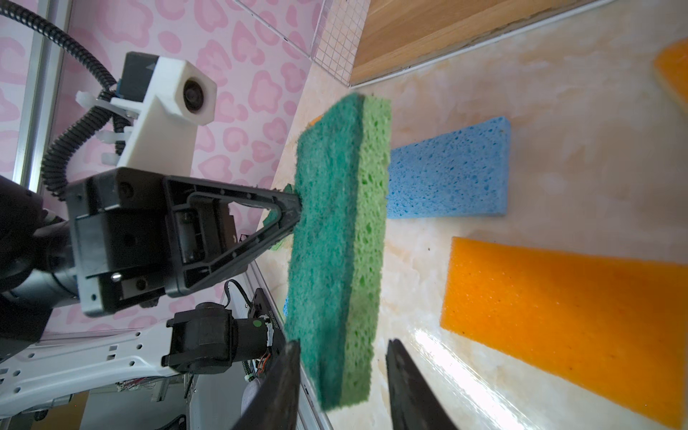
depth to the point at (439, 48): 25.6 centimetres
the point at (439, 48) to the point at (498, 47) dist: 5.8 centimetres
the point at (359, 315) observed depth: 9.3 centimetres
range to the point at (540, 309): 14.9 centimetres
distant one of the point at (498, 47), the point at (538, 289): the point at (498, 47)
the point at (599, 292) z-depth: 13.2 centimetres
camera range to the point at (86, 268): 11.4 centimetres
